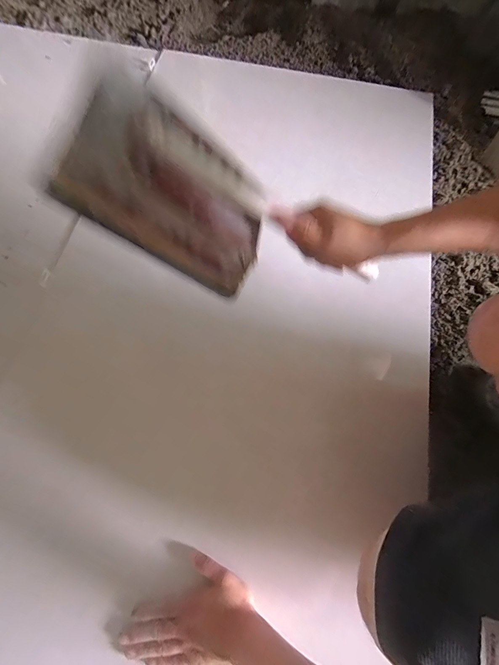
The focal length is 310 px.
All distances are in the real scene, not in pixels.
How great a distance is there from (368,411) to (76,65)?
118.3cm

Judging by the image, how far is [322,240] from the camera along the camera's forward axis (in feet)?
1.161

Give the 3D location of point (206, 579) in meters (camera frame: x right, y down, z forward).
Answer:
(-0.060, 0.351, 0.438)

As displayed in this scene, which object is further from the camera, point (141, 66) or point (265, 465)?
point (141, 66)

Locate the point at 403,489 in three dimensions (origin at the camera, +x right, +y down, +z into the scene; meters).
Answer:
(0.273, 0.279, 0.548)

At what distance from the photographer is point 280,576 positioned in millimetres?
448

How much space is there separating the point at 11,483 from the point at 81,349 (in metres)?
0.232

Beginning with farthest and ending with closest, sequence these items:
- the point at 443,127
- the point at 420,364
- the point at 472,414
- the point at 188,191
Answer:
the point at 443,127 > the point at 420,364 > the point at 472,414 > the point at 188,191

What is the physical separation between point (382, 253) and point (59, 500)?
23.28 inches

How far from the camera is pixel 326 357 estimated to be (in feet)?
2.168

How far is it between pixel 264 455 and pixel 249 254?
14.99 inches

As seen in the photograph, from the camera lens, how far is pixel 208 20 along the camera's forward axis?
0.954m

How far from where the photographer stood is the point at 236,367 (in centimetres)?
65.2

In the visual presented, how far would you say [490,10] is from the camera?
868 millimetres

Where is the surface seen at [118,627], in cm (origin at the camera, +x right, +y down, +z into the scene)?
(-18.2, 41.1, 43.0)

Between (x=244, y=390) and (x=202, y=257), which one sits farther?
(x=244, y=390)

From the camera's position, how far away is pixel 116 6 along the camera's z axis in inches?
35.19

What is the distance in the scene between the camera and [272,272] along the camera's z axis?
0.656 metres

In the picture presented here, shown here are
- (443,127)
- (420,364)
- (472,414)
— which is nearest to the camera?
(472,414)

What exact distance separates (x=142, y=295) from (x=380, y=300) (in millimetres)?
490

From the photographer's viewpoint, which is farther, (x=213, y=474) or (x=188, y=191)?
(x=213, y=474)

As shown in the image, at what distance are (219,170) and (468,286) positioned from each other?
603 mm

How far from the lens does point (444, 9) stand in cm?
89.2
